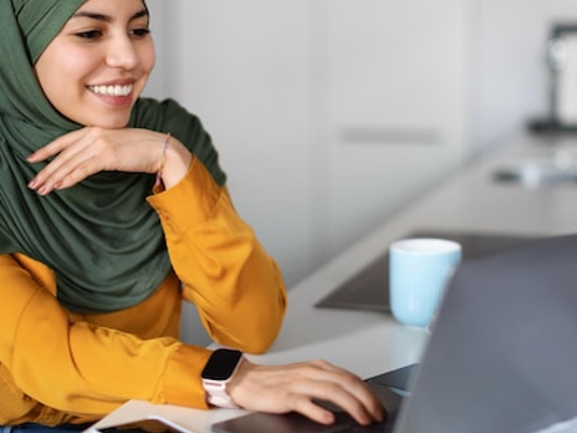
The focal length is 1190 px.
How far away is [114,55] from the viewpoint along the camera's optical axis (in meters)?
1.63

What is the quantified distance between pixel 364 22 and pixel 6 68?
2585 mm

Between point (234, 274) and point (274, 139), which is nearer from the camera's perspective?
point (234, 274)

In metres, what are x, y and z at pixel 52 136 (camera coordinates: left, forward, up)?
(0.34, 1.68, 0.11)

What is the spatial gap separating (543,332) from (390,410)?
0.20 m

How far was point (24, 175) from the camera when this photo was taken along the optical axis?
166 centimetres

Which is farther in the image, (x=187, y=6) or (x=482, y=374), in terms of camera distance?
(x=187, y=6)

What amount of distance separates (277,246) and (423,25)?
938 mm

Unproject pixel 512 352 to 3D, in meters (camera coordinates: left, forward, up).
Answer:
(-0.21, 1.13, -0.13)

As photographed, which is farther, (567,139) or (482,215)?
(567,139)

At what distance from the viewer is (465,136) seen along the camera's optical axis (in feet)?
13.4

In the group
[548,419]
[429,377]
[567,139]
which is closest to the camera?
[429,377]

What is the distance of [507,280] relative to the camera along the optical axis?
1067 millimetres

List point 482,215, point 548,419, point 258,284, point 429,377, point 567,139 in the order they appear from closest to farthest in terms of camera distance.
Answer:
1. point 429,377
2. point 548,419
3. point 258,284
4. point 482,215
5. point 567,139

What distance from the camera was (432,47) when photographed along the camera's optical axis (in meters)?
4.06

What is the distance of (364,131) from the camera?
164 inches

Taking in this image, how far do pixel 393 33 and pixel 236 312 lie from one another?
2.64 metres

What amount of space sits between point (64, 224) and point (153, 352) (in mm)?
338

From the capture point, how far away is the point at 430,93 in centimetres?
410

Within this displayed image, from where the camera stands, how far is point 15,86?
5.39ft

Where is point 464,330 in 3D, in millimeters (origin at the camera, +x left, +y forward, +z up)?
(-155, 1054, -101)

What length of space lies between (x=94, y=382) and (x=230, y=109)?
2.86 m

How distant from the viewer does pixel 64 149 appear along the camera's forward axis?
1.60 meters
